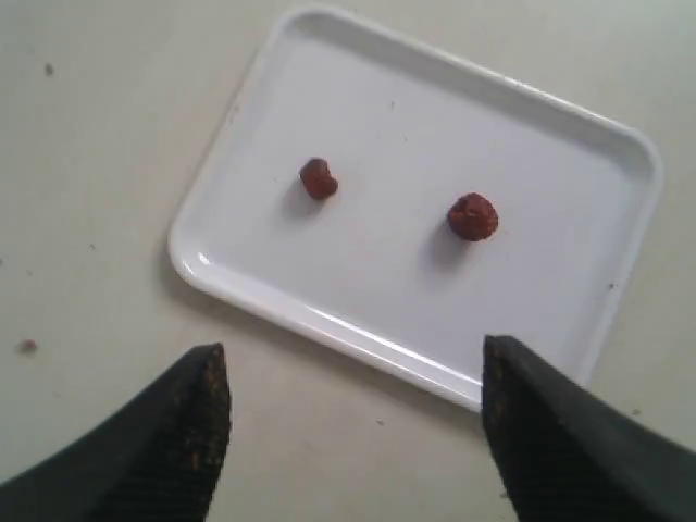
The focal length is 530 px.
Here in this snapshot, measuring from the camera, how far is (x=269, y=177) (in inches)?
12.78

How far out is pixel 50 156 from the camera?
12.66 inches

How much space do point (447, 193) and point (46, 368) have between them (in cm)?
25.4

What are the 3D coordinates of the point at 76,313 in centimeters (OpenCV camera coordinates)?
(-15.5, 4.4, 31.0)

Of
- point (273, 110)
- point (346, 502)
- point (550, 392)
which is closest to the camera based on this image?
point (550, 392)

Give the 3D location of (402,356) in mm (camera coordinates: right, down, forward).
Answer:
(33, 70, 315)

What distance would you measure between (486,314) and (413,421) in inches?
3.00

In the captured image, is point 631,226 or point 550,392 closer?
point 550,392

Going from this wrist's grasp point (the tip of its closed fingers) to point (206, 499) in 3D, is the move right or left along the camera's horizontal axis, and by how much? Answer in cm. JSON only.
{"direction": "left", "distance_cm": 2.9}

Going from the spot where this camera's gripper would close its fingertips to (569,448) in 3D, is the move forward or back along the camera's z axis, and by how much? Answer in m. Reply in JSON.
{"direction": "back", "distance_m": 0.042}

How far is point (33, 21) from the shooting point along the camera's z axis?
1.092ft

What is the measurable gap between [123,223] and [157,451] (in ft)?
0.858

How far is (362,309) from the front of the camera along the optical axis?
31.9 centimetres

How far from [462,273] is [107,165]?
22.3 cm

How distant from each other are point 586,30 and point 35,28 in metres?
0.346

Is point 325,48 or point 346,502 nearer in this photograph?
point 346,502

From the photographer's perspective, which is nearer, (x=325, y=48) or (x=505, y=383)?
(x=505, y=383)

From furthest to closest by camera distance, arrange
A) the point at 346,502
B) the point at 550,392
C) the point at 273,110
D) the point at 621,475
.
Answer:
the point at 273,110, the point at 346,502, the point at 550,392, the point at 621,475

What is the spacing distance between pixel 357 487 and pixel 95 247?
20.6cm

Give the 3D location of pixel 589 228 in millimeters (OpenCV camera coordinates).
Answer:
(150, -5, 332)

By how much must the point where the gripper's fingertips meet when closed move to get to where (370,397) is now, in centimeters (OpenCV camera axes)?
(1.2, 6.2, 19.4)

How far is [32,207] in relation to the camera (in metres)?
0.317

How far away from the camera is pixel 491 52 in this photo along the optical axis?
0.343 m

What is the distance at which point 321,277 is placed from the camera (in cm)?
31.9

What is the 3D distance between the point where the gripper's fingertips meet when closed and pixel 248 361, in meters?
0.206

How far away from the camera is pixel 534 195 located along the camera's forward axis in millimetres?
333

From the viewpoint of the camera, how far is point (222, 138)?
32.3 centimetres
